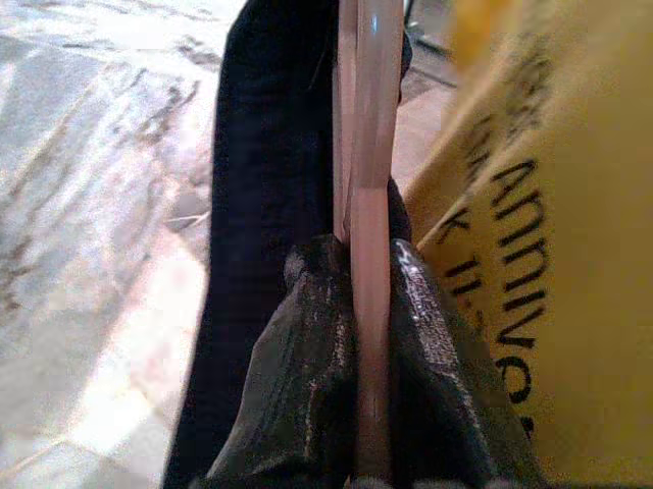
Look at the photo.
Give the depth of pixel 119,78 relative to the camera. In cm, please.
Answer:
That's 104.7 cm.
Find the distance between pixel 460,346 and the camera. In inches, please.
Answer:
2.4 in.
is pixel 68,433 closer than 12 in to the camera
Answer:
Nope
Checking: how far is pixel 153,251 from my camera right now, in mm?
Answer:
828 mm or so.
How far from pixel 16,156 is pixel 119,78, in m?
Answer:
0.314 m
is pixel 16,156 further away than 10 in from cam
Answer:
Yep
